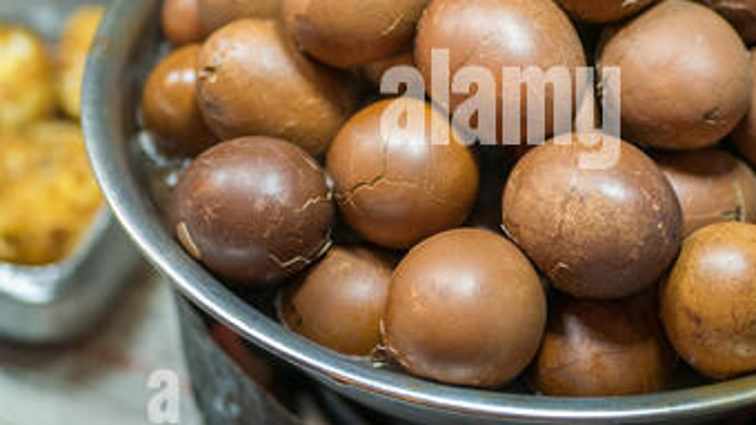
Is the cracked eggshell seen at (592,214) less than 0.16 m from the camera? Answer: No.
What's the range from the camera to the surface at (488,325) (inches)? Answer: 14.4
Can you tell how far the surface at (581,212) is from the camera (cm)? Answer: 37.4
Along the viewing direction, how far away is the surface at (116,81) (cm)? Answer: 44.0
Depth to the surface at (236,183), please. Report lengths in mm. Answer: 385
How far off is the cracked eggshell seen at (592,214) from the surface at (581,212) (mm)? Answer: 3
